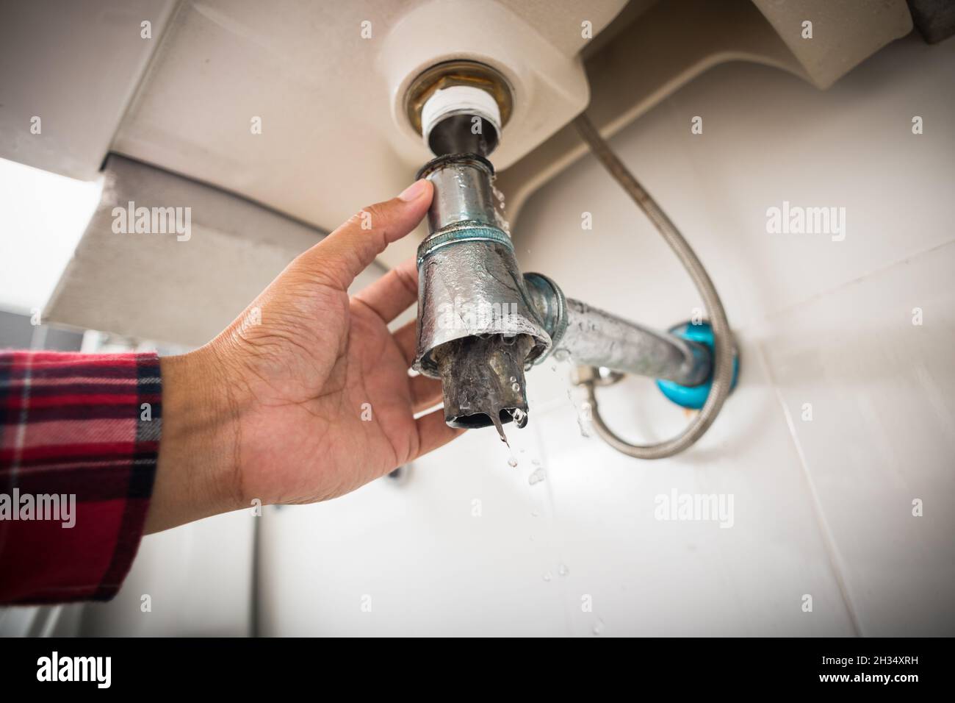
In real life, the white plastic washer near 458,107 is about 39 mm long.
In this photo, of the white plastic washer near 458,107 and the braided stainless steel hose near 706,295, the one closer to the camera is the white plastic washer.
The metal elbow pipe near 614,339 measures 26 mm across.
From the viewpoint of this photo, the metal elbow pipe near 614,339 is 307 mm away.
The real width of the blue hose fitting near 703,388 is roughly 58 mm.
